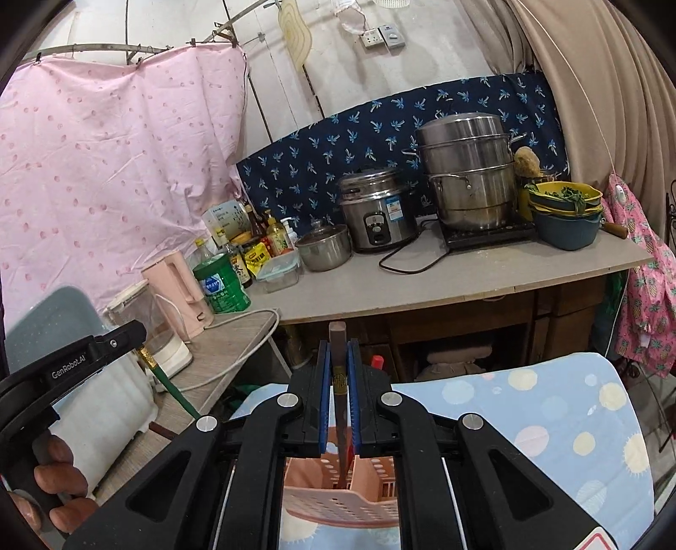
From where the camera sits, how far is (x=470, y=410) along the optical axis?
0.996ft

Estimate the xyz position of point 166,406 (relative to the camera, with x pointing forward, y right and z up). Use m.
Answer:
(0.409, -0.356, -0.250)

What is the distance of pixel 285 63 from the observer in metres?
0.897

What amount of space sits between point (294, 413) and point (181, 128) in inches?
45.52

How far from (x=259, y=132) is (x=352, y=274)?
0.905m

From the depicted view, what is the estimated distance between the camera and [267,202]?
3.915 ft

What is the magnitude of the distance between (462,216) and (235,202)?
3.283 feet

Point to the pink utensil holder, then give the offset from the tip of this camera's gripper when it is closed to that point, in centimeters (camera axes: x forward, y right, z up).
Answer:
[338, 504], offset (3.8, -0.2, -15.2)

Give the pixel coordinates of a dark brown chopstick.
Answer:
(339,389)

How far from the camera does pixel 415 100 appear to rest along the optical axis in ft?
2.585

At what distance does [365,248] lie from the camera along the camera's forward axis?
0.864 metres

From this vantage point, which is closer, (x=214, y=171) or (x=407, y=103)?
(x=407, y=103)

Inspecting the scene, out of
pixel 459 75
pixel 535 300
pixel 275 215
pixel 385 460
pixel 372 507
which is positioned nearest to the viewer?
pixel 372 507

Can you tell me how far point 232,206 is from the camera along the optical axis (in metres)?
1.118

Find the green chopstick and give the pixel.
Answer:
(173, 387)

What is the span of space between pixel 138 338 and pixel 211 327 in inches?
22.61

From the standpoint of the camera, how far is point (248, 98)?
1.020m

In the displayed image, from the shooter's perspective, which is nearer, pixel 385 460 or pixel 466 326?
pixel 385 460

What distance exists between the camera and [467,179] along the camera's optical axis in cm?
57.6

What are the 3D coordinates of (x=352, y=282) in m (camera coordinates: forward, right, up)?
(0.725, 0.035, 0.005)
